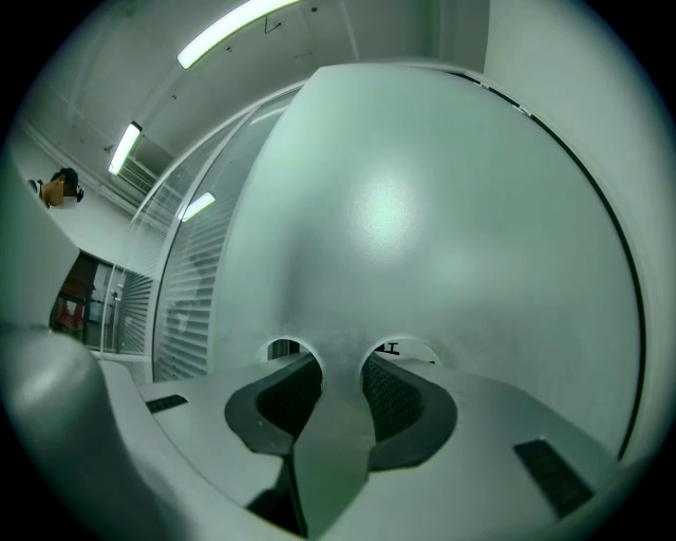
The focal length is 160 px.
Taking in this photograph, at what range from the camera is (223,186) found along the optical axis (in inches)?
13.48

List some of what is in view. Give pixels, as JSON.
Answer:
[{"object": "door", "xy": [423, 210]}]

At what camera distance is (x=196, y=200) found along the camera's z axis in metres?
0.385
